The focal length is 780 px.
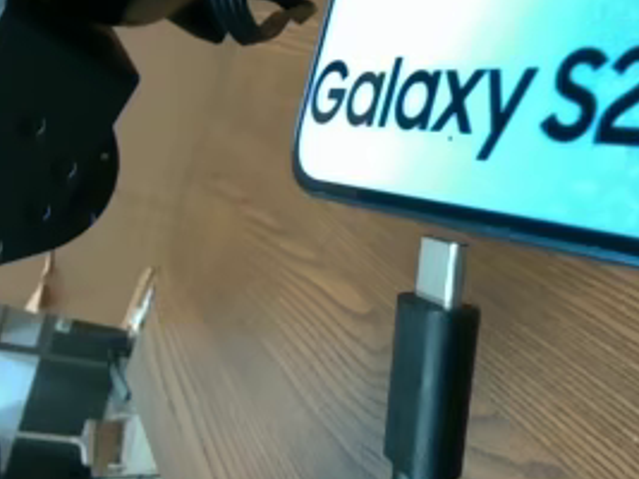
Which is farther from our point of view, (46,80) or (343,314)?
(343,314)

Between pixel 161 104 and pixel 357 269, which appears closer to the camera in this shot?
pixel 357 269

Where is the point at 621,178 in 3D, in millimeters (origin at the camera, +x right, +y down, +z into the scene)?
(25, -5, 63)

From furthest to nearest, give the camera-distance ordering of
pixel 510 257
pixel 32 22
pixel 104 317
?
pixel 104 317, pixel 510 257, pixel 32 22

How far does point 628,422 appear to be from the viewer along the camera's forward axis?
0.898ft

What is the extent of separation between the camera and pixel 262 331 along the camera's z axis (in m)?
0.611

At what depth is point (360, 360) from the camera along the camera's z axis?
0.463 metres

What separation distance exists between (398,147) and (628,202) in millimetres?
32

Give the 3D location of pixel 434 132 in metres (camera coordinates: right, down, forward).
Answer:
(0.013, -0.011, 0.084)

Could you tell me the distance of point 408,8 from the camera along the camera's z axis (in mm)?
92

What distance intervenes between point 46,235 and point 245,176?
51.5 cm

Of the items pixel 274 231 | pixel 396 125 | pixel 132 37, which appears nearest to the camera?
pixel 396 125

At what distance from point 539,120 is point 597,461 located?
9.70 inches

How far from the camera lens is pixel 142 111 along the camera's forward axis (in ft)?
2.934

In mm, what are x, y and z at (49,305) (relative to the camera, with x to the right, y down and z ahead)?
(-304, 77, 932)

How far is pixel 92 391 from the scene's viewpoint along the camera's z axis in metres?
4.983

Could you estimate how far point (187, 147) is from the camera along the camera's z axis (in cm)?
92.1

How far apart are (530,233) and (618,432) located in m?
0.238

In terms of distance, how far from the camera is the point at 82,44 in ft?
0.702

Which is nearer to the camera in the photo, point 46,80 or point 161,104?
point 46,80

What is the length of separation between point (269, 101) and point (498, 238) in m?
0.664

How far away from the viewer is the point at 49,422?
187.29 inches

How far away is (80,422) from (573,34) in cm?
507.1
